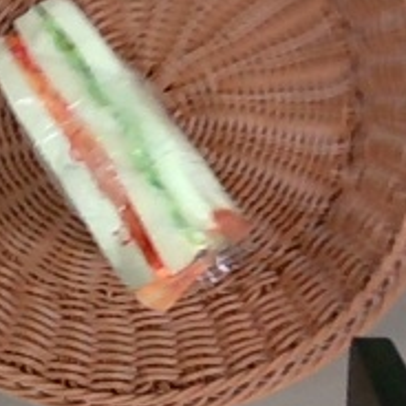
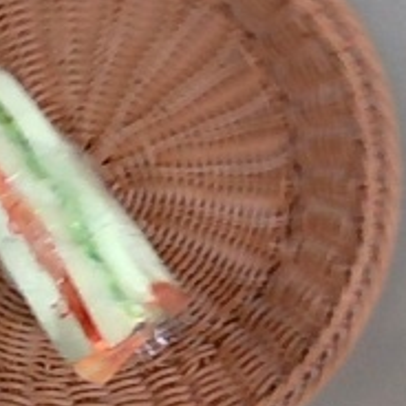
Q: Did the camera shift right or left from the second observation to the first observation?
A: left
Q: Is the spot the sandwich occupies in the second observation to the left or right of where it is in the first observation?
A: left
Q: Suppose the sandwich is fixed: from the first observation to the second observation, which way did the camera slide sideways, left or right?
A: right
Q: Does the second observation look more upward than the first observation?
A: yes
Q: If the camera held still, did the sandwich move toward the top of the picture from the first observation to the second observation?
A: no
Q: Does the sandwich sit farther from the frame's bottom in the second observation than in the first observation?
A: no
